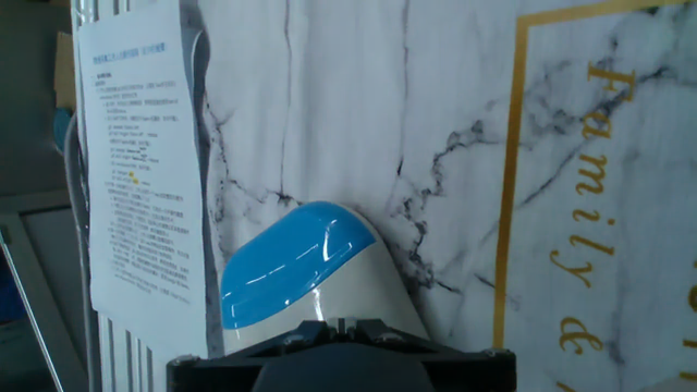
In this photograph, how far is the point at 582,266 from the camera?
0.213 metres

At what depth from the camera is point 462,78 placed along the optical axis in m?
0.236

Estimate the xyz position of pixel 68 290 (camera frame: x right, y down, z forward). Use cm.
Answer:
(-51.8, 18.0, 90.3)

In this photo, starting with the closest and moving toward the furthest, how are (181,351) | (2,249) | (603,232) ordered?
(603,232) < (181,351) < (2,249)

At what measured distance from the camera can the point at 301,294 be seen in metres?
0.281

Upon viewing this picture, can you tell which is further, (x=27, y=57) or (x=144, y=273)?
(x=27, y=57)

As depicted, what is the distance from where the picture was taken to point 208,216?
0.386 meters

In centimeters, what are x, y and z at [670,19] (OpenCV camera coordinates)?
(11.7, -6.3, 18.1)

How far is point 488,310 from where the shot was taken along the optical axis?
0.801 feet

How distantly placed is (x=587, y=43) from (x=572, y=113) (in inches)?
1.12

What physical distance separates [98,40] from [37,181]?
140.3cm

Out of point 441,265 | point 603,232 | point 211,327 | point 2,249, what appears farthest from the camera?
point 2,249

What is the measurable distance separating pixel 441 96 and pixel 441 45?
0.025m

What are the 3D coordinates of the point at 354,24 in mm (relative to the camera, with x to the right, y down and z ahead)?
(1, -92, 273)

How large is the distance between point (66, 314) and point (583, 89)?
0.941m

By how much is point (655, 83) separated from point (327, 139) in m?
0.170

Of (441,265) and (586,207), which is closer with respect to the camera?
(586,207)

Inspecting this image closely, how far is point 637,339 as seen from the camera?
0.666 feet

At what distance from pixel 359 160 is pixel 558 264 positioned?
0.390 ft

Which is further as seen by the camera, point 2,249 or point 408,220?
point 2,249

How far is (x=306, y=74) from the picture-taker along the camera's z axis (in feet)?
0.987

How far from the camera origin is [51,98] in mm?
1596

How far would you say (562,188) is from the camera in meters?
0.214
